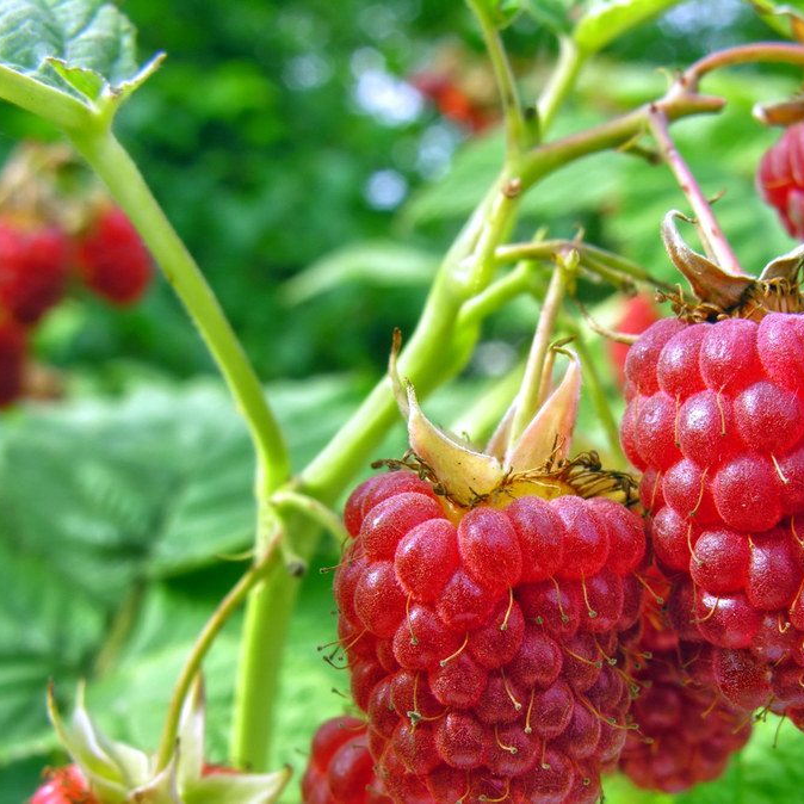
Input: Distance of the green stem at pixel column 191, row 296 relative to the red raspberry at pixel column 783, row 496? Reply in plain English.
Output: The red raspberry at pixel column 783, row 496 and the green stem at pixel column 191, row 296 sit about 1.6 inches from each other.
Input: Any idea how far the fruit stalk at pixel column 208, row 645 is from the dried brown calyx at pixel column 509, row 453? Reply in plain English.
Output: The 3D distance between the fruit stalk at pixel column 208, row 645 and the dried brown calyx at pixel column 509, row 453 comes to 1.0 inches.
